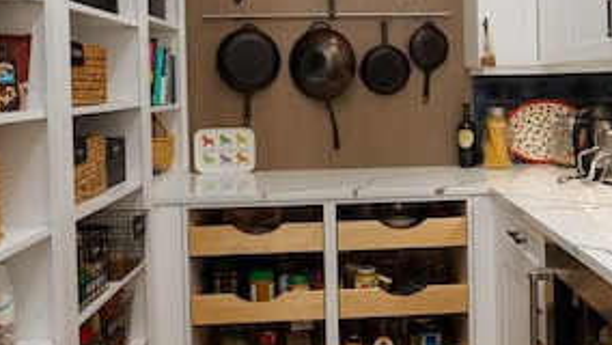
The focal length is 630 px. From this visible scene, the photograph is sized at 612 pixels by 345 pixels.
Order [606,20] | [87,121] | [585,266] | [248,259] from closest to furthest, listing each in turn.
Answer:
1. [585,266]
2. [606,20]
3. [87,121]
4. [248,259]

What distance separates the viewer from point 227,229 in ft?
7.76

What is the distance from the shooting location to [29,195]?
1.56 m

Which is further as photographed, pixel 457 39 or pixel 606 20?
pixel 457 39

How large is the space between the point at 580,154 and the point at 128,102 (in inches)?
63.6

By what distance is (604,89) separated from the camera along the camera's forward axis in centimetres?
255

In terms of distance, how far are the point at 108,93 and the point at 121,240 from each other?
476 millimetres

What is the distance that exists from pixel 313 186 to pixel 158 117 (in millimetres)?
726

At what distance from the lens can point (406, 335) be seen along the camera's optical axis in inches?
101

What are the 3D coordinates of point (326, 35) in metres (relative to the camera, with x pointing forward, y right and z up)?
(2.70, 0.09, 0.60)

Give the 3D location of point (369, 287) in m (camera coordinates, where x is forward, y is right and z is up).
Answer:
(2.40, 0.25, -0.42)

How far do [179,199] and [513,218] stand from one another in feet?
3.79

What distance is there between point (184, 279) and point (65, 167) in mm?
901

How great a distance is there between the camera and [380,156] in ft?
9.24

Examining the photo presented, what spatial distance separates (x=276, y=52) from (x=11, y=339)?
157cm

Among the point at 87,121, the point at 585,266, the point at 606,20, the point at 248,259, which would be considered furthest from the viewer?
the point at 248,259

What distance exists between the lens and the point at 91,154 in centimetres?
183

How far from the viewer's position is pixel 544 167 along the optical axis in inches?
103

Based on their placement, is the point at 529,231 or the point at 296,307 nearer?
the point at 529,231

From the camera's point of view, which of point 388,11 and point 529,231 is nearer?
point 529,231

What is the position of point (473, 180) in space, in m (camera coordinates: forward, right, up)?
(2.42, 0.65, -0.03)

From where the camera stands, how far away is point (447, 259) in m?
2.56

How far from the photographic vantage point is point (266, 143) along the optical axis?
9.28 ft
